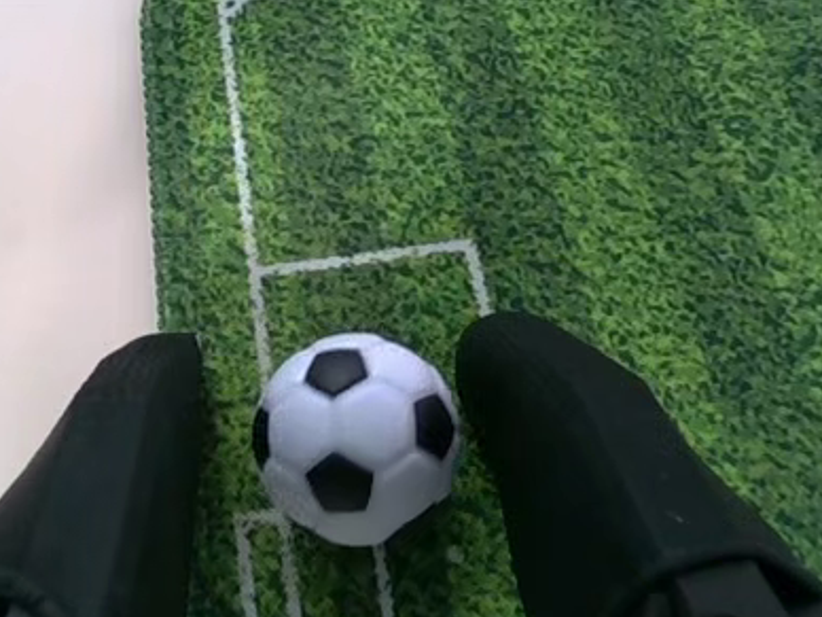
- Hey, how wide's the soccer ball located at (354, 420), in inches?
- 0.8 in
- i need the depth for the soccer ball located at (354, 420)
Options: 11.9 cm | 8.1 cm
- 8.1 cm
